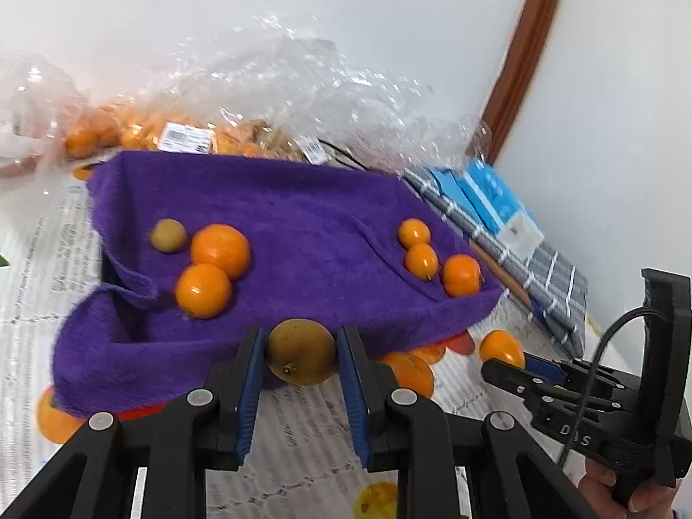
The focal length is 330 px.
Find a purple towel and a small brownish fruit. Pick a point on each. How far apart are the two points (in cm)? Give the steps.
Purple towel: pixel (284, 212), depth ≈ 31.9 cm
Small brownish fruit: pixel (168, 234), depth ≈ 21.7 cm
Difference across the image ≈ 8.1 cm
Depth difference = 31.9 − 21.7 = 10.2 cm
Straight-line distance = √(difference across the image² + depth difference²) = √(8.1² + 10.2²) = 13.0 cm
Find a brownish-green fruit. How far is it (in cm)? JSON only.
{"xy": [300, 352], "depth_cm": 11.1}
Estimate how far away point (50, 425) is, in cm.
11.1
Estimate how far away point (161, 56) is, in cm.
34.3
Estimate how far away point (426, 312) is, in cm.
21.3
